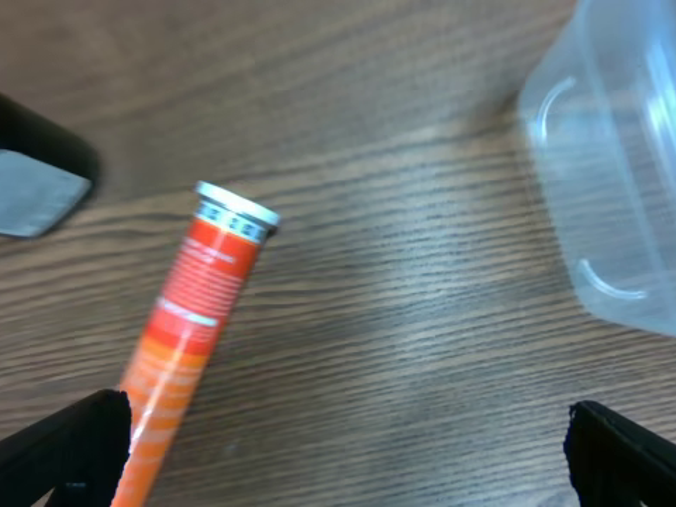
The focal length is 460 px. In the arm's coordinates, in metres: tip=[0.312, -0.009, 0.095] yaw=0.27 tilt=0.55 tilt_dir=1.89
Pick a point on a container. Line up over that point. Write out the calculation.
Container: pixel (656, 103)
Where the gripper would land: (352, 355)
Gap right in the image ≈ 0.071 m
Gap up in the image ≈ 0.071 m
Image right, in the arm's axes = (cos(yaw), sin(yaw)) = (cos(0.27), sin(0.27)) = (0.964, 0.267)
Image up, in the arm's axes = (-sin(yaw), cos(yaw)) = (-0.267, 0.964)
Move = gap right × image right + gap up × image up = 0.071 × (0.964, 0.267) + 0.071 × (-0.267, 0.964) = (0.049, 0.087) m
Target = tip + move = (0.312, -0.009) + (0.049, 0.087) = (0.361, 0.078) m
Distance to move = √(0.049² + 0.087²) = 0.100 m
Lined up before moving (within 0.02 m)? 0.100 ≥ 0.02, so no
